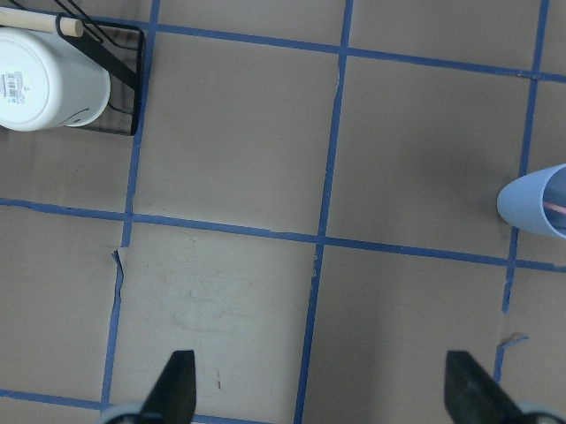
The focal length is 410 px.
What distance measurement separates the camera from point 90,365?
51.1cm

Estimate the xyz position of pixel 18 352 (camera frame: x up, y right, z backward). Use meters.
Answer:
(-0.177, -0.337, -0.510)

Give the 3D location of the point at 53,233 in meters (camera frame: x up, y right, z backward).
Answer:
(-0.028, -0.292, -0.511)

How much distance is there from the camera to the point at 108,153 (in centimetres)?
51.1

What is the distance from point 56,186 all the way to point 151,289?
17.5cm

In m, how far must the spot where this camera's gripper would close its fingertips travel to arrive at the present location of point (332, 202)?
0.362

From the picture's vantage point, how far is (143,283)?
0.512 metres

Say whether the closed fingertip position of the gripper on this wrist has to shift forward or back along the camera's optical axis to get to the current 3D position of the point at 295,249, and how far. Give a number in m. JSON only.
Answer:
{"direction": "forward", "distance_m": 0.352}

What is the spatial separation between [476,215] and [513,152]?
92mm

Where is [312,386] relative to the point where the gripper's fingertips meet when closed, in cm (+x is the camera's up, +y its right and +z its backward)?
(-16.2, 2.0, -35.2)

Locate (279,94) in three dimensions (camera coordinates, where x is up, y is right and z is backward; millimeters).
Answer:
(147, -9, -513)

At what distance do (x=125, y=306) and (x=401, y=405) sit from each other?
1.211ft

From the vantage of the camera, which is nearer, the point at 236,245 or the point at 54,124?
the point at 54,124

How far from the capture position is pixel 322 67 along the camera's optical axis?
20.19 inches

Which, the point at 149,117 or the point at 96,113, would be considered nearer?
the point at 96,113

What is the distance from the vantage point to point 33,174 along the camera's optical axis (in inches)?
20.08

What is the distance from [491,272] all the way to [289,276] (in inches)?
9.99

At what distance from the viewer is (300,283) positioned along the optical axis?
0.513 m

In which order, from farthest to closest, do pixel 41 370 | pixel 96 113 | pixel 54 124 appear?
1. pixel 41 370
2. pixel 96 113
3. pixel 54 124

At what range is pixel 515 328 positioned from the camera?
1.687ft

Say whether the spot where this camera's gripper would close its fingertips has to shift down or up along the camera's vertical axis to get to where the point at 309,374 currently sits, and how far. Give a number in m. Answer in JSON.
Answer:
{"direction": "down", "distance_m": 0.146}

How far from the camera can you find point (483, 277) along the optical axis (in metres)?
0.514

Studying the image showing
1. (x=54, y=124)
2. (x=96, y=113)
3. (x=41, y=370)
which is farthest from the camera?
(x=41, y=370)

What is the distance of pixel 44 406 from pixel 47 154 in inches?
12.50

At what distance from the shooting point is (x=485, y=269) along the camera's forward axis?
0.514 meters

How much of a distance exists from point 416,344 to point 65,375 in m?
0.442

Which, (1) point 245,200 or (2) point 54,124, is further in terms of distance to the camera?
(1) point 245,200
